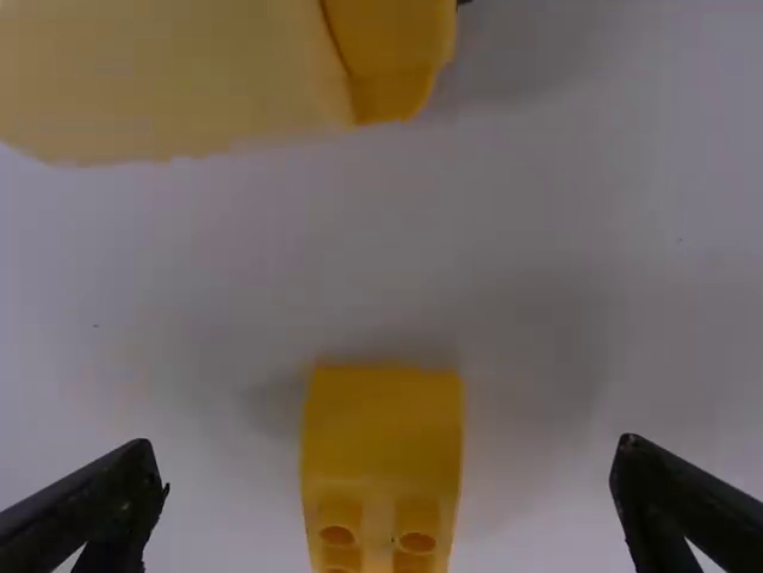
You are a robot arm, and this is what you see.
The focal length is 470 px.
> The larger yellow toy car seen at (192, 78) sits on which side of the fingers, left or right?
left
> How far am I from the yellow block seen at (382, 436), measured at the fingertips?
14mm
